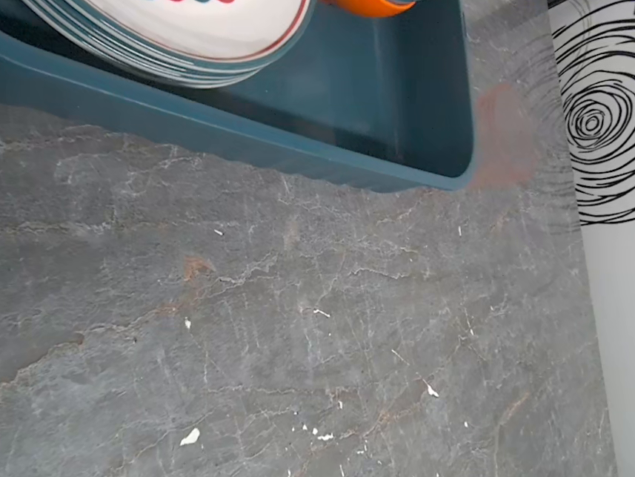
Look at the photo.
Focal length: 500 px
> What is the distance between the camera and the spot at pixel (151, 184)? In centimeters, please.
26.2 centimeters
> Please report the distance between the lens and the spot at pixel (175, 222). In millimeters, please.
268 millimeters
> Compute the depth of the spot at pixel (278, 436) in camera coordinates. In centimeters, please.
29.1 centimeters
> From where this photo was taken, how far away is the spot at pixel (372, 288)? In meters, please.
0.375 meters
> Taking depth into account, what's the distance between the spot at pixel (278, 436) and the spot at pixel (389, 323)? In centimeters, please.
13.0 centimeters
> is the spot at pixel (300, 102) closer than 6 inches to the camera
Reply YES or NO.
NO
